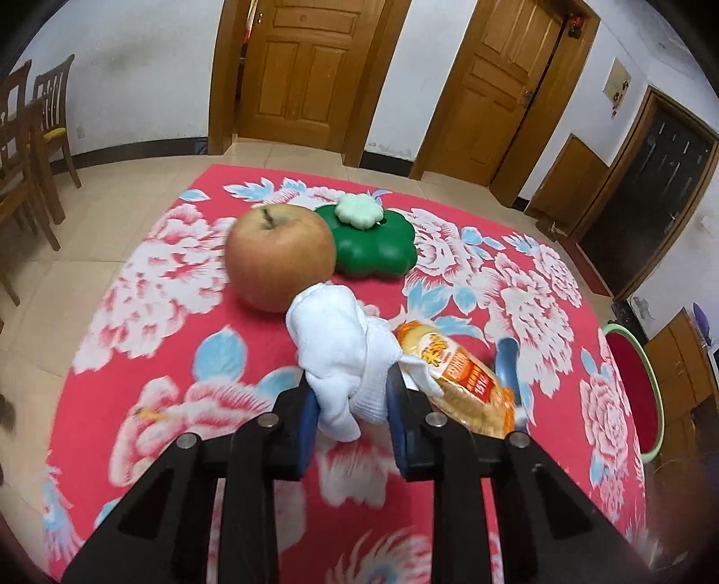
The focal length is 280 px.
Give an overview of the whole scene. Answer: A two-jawed gripper is at a white cloth above a table in a tiled room. On the table are also an apple, a green lobed object with a pale top, and a packaged snack. Wooden doors, a dark door and some chairs are visible around the room.
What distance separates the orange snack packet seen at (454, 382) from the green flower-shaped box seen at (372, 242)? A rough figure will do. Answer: 0.12m
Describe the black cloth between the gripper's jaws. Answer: The cloth between the gripper's jaws is white, not black.
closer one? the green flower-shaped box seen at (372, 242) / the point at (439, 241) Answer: the green flower-shaped box seen at (372, 242)
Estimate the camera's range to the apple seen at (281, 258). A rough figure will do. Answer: 0.14m
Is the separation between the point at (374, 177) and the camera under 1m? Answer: no
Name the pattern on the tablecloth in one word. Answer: Floral
